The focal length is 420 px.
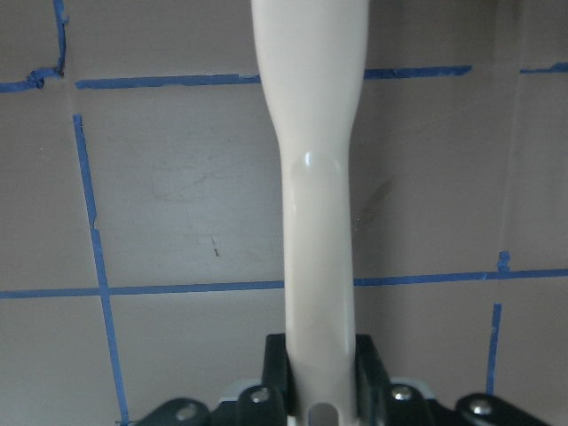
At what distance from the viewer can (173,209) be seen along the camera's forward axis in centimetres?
46.9

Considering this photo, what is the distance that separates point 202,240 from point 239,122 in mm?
141

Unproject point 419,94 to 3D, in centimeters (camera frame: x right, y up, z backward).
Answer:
(13.6, 12.7, -43.9)

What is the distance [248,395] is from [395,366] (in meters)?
0.474

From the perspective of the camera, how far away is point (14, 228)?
0.472 metres

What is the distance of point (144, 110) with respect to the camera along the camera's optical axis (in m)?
0.437

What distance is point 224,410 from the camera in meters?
0.106

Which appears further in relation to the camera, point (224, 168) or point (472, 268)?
point (472, 268)

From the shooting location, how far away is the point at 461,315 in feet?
1.690

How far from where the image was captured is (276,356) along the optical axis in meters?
0.138

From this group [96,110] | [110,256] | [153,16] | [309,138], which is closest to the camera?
[309,138]

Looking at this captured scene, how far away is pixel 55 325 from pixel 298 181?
0.491 m

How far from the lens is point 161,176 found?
0.458 meters

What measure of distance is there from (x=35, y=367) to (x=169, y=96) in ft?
1.260

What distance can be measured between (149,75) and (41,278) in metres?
0.272

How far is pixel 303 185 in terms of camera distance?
0.138 metres

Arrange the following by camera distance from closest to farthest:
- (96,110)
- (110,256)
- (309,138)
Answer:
(309,138) < (96,110) < (110,256)

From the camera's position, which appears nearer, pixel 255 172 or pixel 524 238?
pixel 255 172

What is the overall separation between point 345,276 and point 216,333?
0.409m

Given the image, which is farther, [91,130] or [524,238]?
[524,238]

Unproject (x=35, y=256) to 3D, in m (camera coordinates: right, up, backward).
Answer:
(-0.297, -0.049, -0.482)

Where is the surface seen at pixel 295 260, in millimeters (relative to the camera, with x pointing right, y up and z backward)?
(1, -15, -139)

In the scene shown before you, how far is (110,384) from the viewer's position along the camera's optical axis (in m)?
0.532
